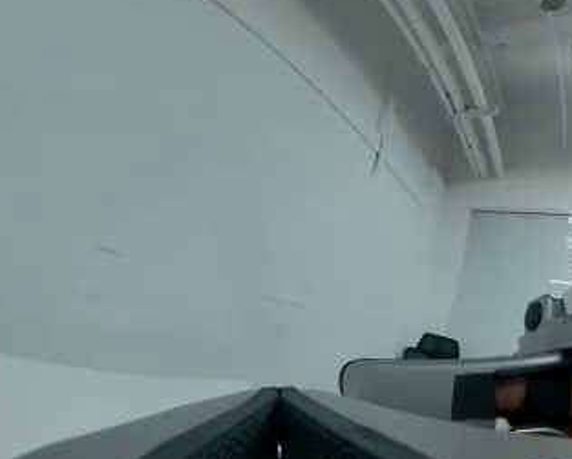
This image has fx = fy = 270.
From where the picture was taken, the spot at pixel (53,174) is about six hundred sixty-nine millimetres away.
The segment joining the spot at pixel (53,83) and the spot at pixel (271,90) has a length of eight hundred forty-four millimetres.
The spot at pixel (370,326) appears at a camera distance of one thousand seven hundred fifty-seven millimetres.
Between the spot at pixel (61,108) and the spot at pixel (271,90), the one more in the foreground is the spot at pixel (61,108).
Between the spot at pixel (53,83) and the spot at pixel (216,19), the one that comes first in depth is the spot at pixel (53,83).
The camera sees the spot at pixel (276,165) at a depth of one thousand two hundred six millimetres.
